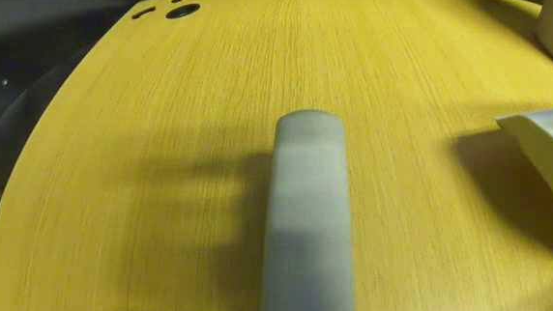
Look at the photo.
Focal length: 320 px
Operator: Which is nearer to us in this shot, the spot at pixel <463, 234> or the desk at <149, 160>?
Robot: Should be the spot at pixel <463, 234>.
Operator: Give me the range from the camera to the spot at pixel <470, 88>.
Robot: Roughly 9.5 inches.
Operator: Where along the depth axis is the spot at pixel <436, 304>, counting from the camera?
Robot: That's 5.3 inches.
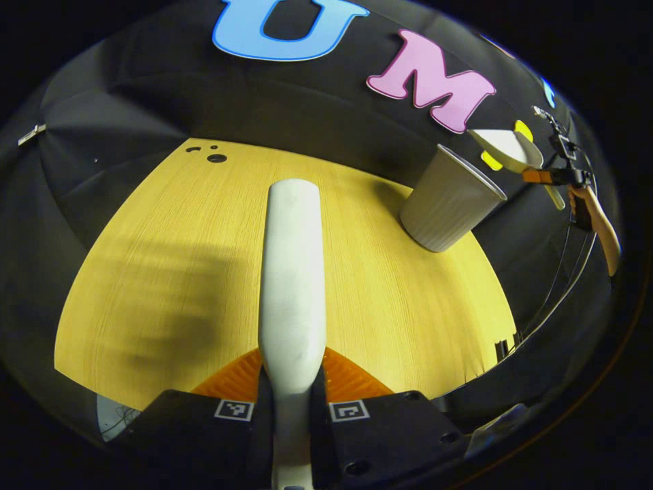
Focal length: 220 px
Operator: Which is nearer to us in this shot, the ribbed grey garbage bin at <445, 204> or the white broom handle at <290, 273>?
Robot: Should be the white broom handle.
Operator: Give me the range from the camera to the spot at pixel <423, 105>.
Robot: Roughly 16.7 inches.
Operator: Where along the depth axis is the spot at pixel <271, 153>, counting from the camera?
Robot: That's 22.9 inches.
